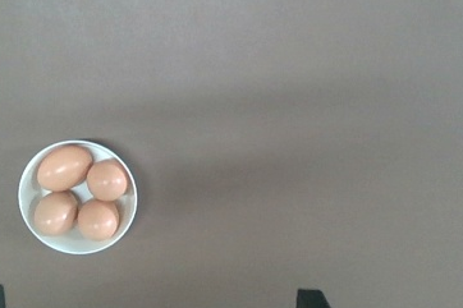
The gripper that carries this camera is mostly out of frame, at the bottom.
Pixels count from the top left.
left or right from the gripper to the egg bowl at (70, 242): Left
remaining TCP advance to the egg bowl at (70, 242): 34 centimeters
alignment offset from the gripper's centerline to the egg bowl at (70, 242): Left: 11 centimeters, down: 11 centimeters
